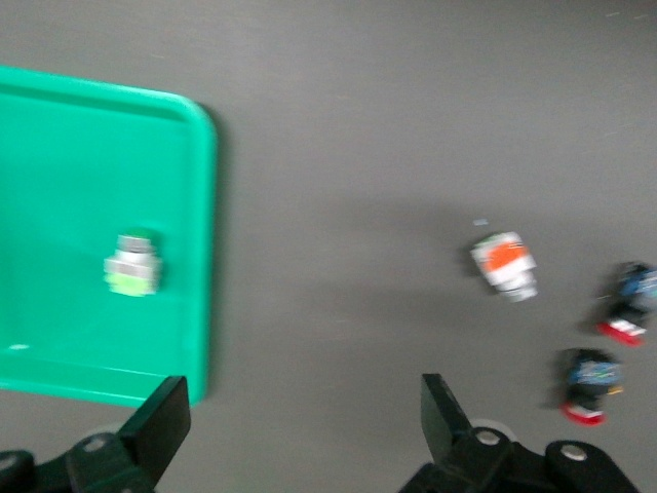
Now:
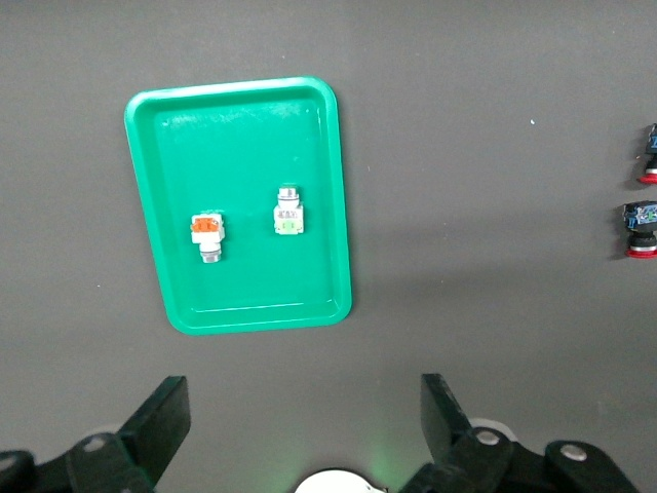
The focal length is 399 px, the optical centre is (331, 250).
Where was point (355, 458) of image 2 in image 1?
out of view
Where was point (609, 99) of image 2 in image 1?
[585, 217]
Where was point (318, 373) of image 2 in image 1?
hidden
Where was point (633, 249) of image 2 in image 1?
[570, 407]
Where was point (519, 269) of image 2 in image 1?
hidden
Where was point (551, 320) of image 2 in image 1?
hidden
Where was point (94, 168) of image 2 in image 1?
out of view
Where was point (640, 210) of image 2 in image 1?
[588, 364]
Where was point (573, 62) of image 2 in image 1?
[550, 158]
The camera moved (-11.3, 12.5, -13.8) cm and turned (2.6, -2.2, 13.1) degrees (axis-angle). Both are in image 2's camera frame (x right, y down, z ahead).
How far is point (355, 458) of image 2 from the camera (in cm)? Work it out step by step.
In image 1: out of view, so can't triangulate
Depth by eye ≈ 67.5 cm
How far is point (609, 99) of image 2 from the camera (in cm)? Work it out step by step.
In image 1: (585, 217)
Lens distortion: small
Corrected for the turn = (585, 217) rotated by (-2.6, 2.2, -13.1) degrees = (593, 175)
Parallax in y = 175 - 99 = 76 px
Pixels from centre = 175 - 250 = -75 px
Depth = (focal length × move down - pixels from centre × move ahead) / parallax = (399 × 12.5 - (-75) × (-13.8)) / 76 = (4987.5 - 1035) / 76 = 3952.5 / 76 = 52.0 cm
